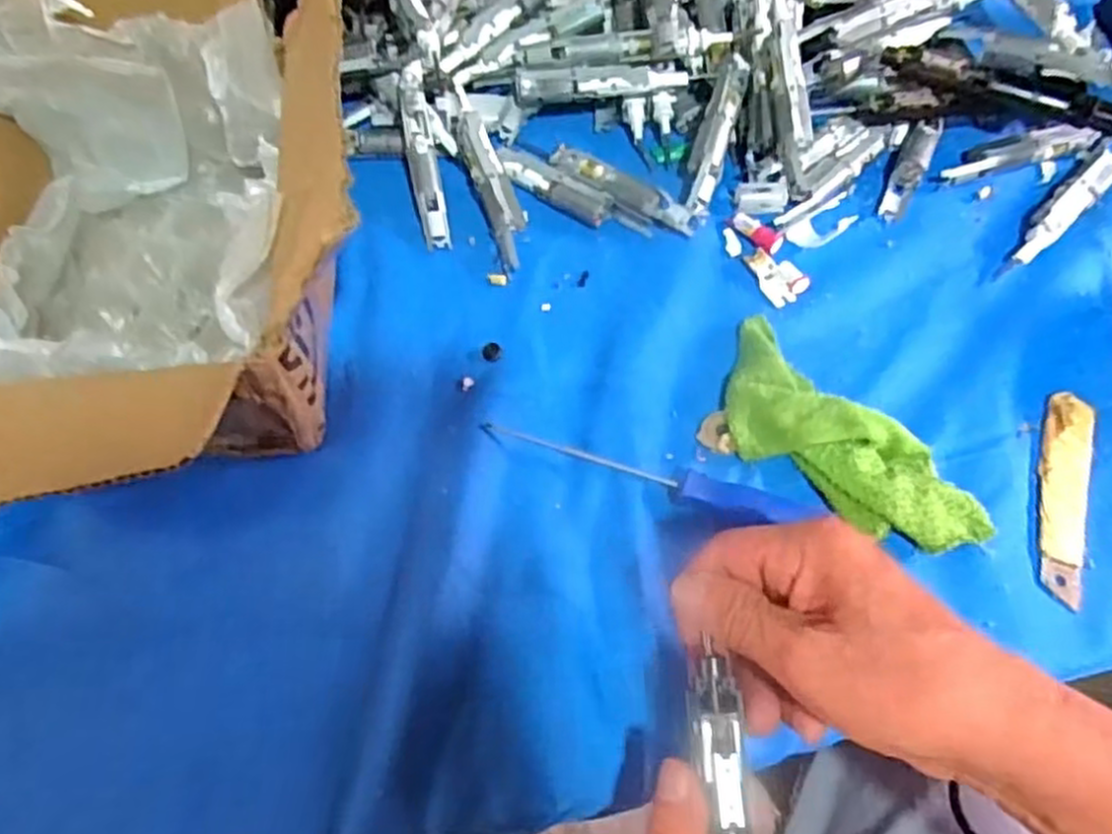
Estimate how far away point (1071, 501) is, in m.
0.376
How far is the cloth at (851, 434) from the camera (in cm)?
38.7
